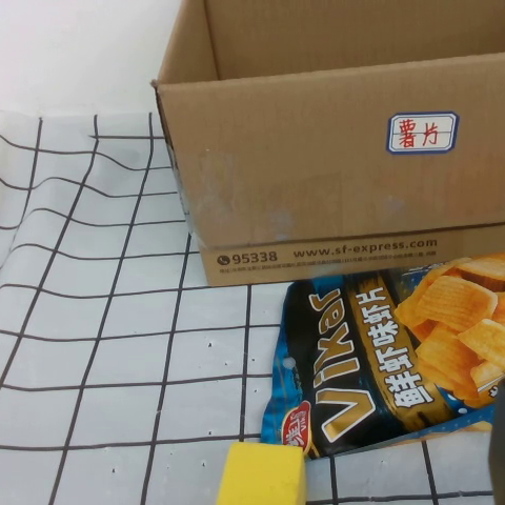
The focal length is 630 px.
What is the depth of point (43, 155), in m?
0.564
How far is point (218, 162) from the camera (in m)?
0.370
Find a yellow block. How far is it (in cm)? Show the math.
Location: (265, 473)
Opposite edges: (223, 473), (304, 473)
Span in the image = 304 − 223 = 81 px
True span ≈ 3.8 cm
Depth = focal length × true span ÷ span in the image = 630 × 3.8 ÷ 81 = 29.6 cm
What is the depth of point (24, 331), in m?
0.428
